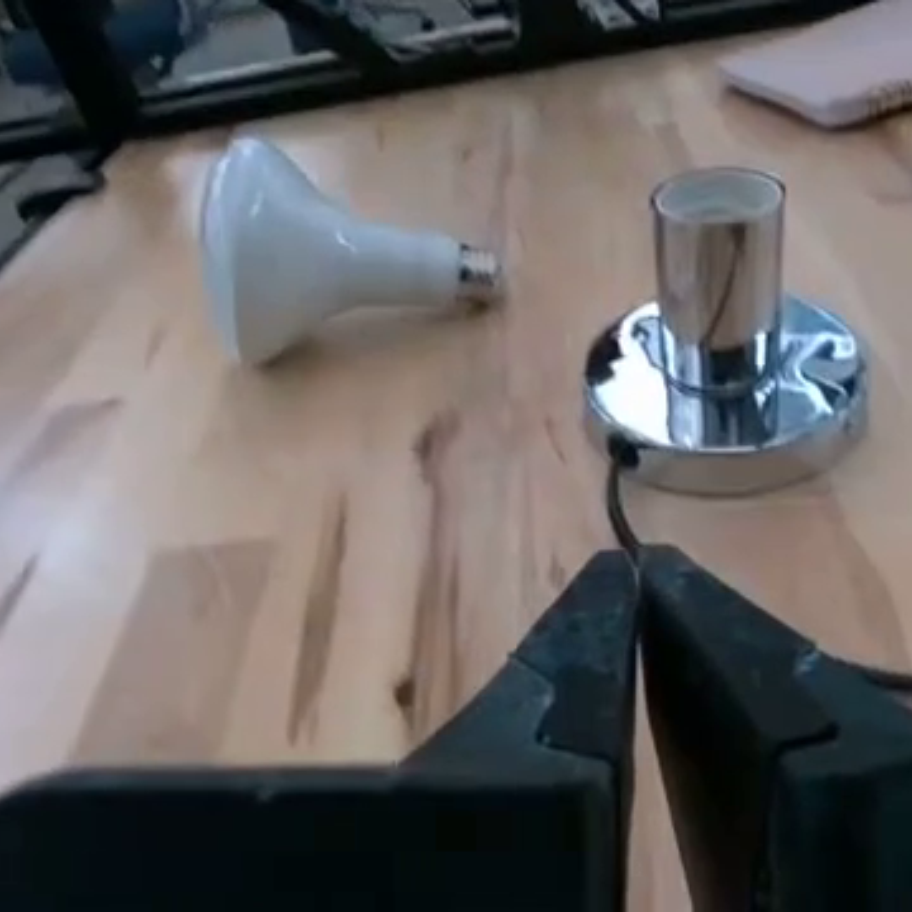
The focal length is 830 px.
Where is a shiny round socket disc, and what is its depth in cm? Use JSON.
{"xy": [735, 442], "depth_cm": 25.7}
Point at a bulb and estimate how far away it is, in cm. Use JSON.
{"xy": [300, 264], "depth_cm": 33.1}
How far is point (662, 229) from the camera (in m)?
0.249
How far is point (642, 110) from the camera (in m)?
0.547
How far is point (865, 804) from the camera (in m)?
0.044
